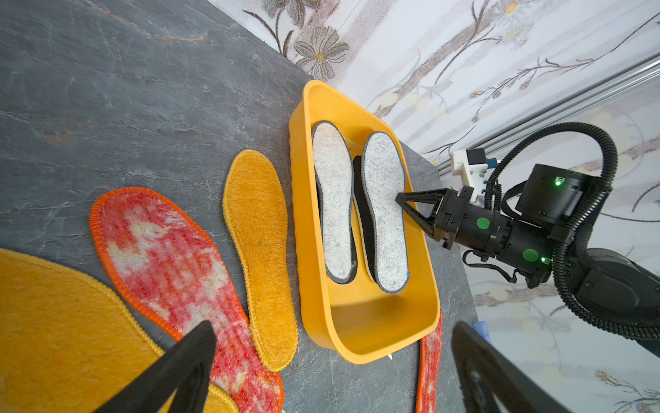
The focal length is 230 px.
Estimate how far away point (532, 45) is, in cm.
50.0
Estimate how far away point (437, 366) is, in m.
0.429
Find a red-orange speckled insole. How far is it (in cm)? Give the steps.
Location: (161, 260)
Endpoints: (98, 199), (280, 379)
Apparent size = sqrt((280 - 98)^2 + (379 - 199)^2) = 256 px
Actual size ≈ 22.1 cm
Distance = focal length * actual size / apparent size = 230 * 22.1 / 256 = 19.9 cm
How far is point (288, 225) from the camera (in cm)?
30.7
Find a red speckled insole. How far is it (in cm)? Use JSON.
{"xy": [431, 355], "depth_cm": 42.4}
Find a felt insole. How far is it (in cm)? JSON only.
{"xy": [253, 198], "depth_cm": 27.7}
